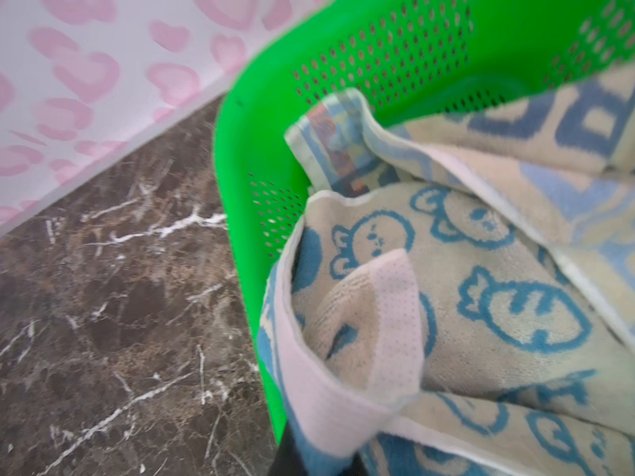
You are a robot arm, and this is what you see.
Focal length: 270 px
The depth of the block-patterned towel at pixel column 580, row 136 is 5.3in.
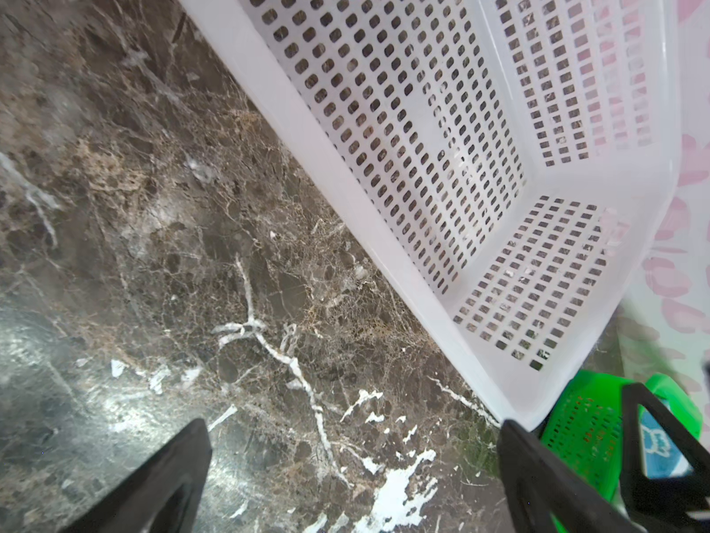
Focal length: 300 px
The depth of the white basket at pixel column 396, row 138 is 9.2in.
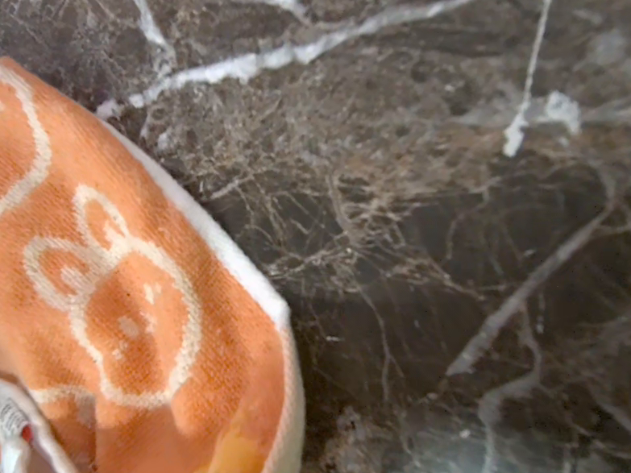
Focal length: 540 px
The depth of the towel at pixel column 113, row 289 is 6.1in.
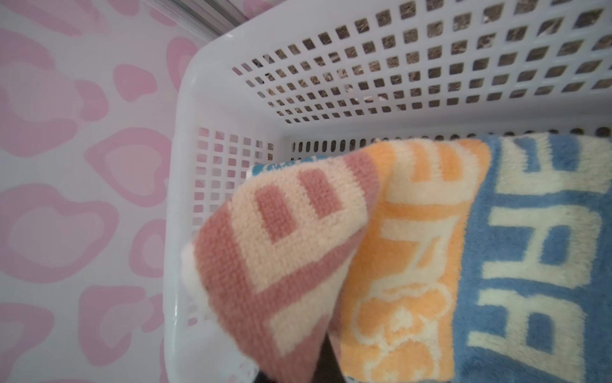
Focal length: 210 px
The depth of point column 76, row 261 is 6.9in.
